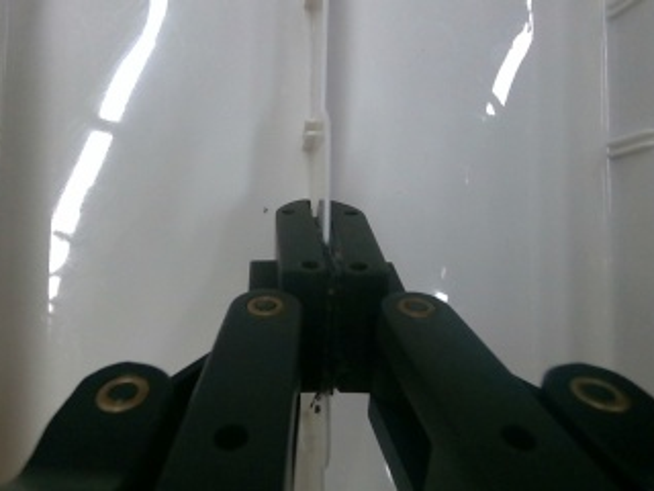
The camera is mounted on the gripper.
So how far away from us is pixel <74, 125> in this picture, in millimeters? Pixel <74, 125> appears at a camera distance of 160 millimeters.
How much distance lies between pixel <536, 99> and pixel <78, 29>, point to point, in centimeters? As the crow flies, pixel <536, 99> to pixel <78, 29> is 18.3 centimeters.
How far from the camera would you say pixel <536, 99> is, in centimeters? Pixel <536, 99> appears at a camera distance of 18.8 centimeters.
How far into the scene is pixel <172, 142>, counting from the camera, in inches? Pixel <172, 142> lies at roughly 6.5 inches from the camera.
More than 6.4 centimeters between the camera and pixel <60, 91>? Yes
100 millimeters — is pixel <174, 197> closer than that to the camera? No
